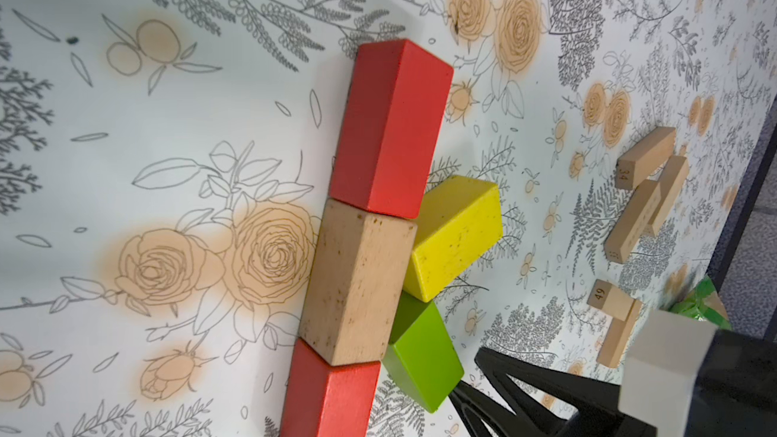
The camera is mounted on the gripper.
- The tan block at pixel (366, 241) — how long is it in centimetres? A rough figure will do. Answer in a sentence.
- Taking its longest dimension, the tan block at pixel (366, 241) measures about 6 centimeters.
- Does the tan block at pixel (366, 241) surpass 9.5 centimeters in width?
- No
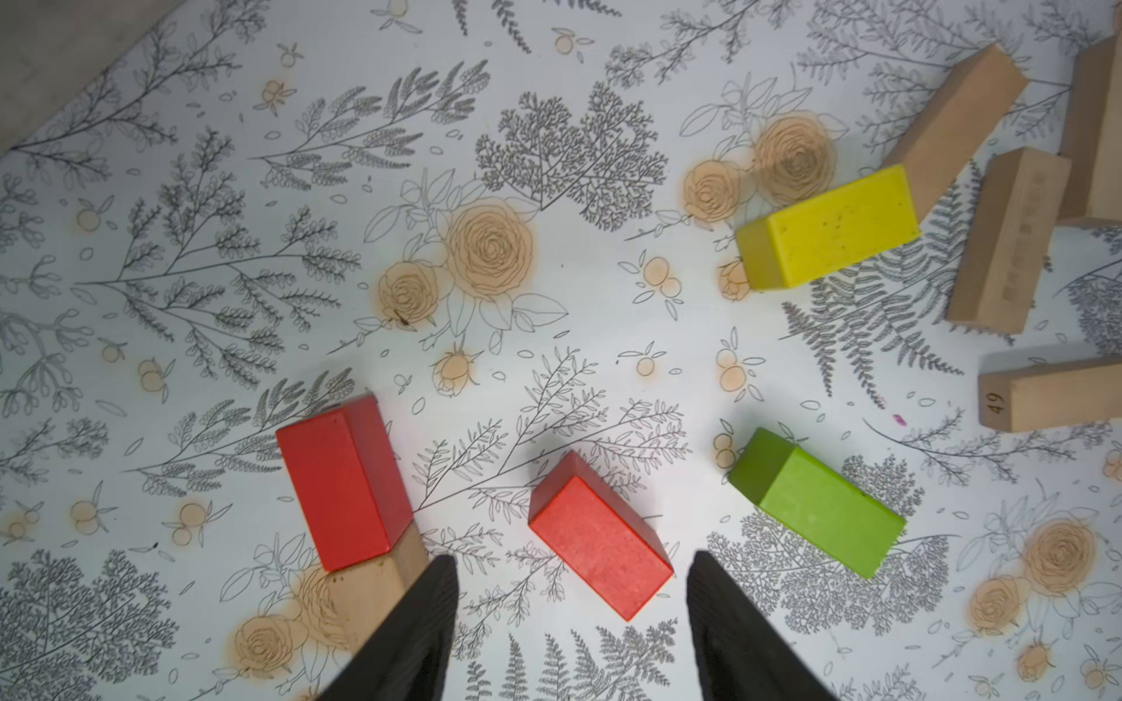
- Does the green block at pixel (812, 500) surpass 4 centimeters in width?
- No
